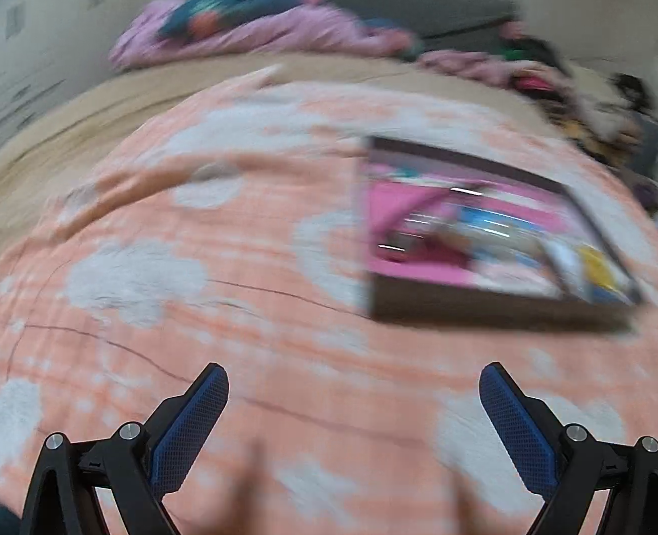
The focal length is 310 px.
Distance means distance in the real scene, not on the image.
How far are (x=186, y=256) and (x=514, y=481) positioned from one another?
0.290m

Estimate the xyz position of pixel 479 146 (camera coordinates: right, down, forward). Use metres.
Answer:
(0.268, -0.223, 0.483)

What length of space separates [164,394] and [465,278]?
0.784ft

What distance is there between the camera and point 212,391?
3.79 inches

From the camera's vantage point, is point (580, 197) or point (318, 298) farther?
point (580, 197)

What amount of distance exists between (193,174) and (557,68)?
1.963 metres

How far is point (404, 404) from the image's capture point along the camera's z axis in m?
0.166

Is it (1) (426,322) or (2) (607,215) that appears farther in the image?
(2) (607,215)

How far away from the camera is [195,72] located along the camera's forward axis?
0.831 m

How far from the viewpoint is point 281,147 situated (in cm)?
37.2

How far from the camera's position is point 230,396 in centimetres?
16.1

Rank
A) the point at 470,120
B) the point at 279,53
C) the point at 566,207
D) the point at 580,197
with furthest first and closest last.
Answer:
1. the point at 279,53
2. the point at 470,120
3. the point at 580,197
4. the point at 566,207

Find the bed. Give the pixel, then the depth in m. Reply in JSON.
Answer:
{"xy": [252, 284], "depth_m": 0.218}

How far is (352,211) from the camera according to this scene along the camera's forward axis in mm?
287

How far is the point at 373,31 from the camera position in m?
1.147

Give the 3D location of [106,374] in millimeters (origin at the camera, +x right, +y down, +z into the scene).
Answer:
(-151, 68, 160)

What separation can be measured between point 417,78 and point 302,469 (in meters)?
1.142

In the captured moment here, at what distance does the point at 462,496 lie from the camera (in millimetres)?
129
